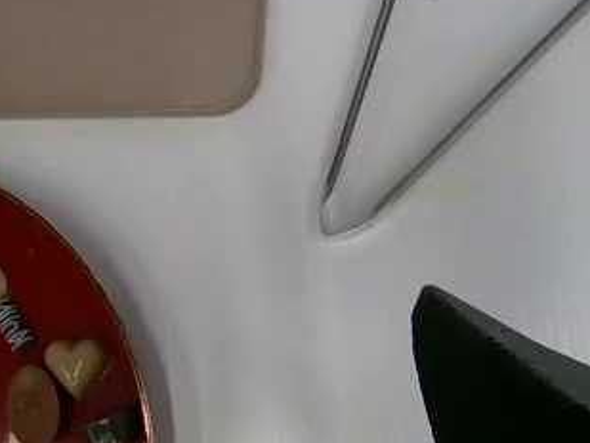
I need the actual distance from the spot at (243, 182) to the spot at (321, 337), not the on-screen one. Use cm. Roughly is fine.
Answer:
8 centimeters
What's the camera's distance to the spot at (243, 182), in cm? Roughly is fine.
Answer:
35 centimeters
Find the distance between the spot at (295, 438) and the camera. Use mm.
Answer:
329 millimeters
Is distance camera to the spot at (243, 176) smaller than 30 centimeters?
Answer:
no
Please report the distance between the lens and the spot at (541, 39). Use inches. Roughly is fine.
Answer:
14 inches
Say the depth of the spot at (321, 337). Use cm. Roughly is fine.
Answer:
34 centimeters
